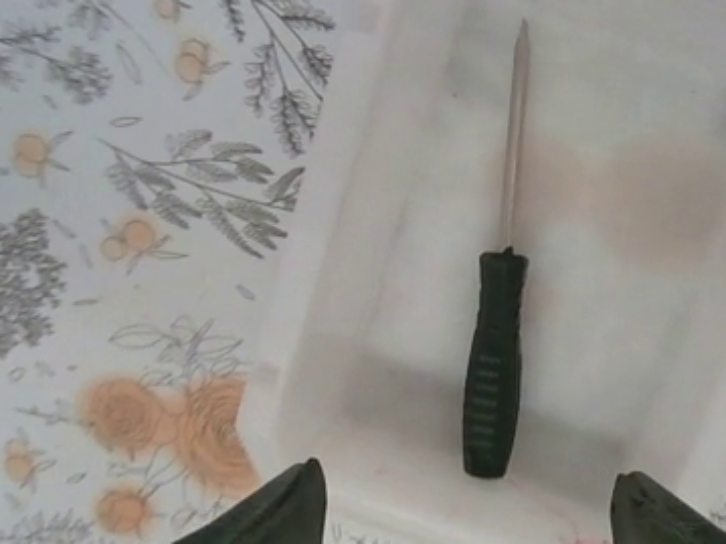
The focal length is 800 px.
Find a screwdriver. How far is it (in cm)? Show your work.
Location: (498, 358)
Edge pixels: (484, 478), (525, 23)
Size in the image = sqrt((525 - 484)^2 + (478 - 23)^2) = 457 px
Actual size ≈ 14.5 cm
Distance from the camera = focal length * actual size / size in the image = 800 * 14.5 / 457 = 25.4 cm
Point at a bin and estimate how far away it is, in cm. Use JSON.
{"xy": [352, 203], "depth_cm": 26.7}
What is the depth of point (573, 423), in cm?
27.4
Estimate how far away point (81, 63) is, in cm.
26.9
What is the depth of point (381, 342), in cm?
27.7
